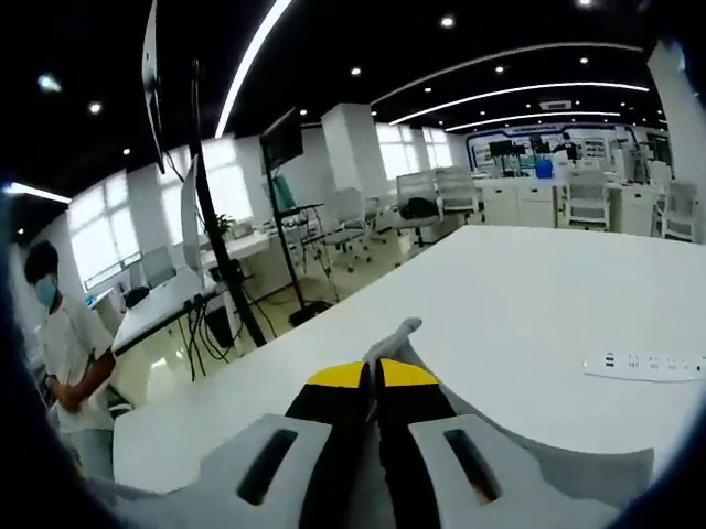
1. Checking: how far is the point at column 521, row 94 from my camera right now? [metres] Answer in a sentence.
The point at column 521, row 94 lies at roughly 3.561 m from the camera.
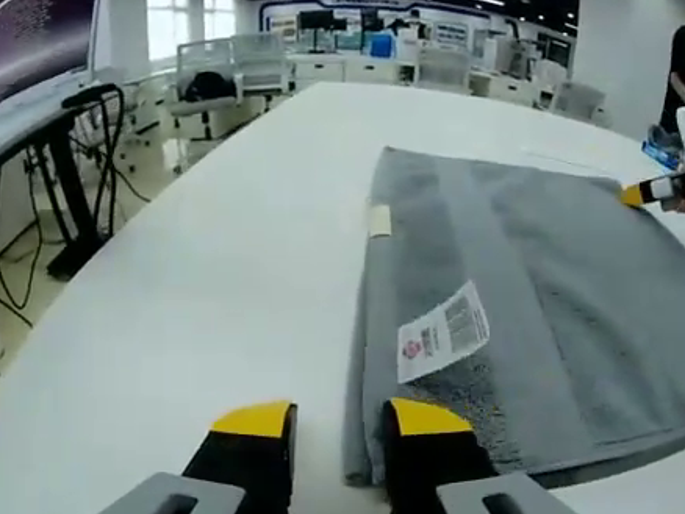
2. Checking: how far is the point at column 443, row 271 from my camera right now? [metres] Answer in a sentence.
The point at column 443, row 271 lies at roughly 0.198 m from the camera.
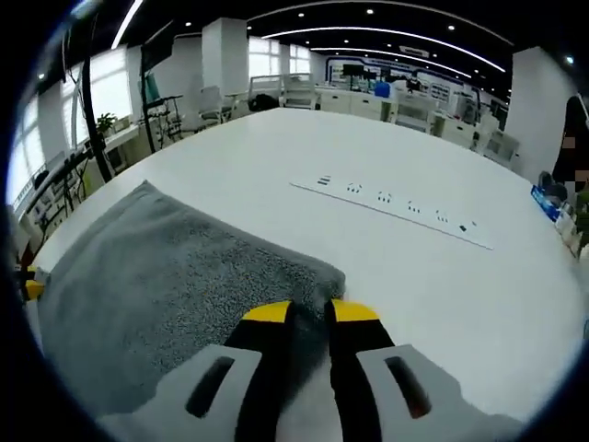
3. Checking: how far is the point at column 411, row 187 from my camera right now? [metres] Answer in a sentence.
The point at column 411, row 187 lies at roughly 0.269 m from the camera.
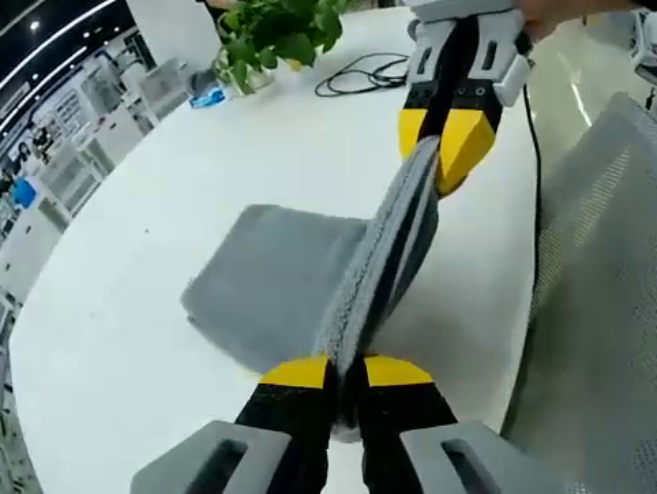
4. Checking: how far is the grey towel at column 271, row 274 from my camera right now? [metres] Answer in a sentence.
The grey towel at column 271, row 274 lies at roughly 0.330 m from the camera.
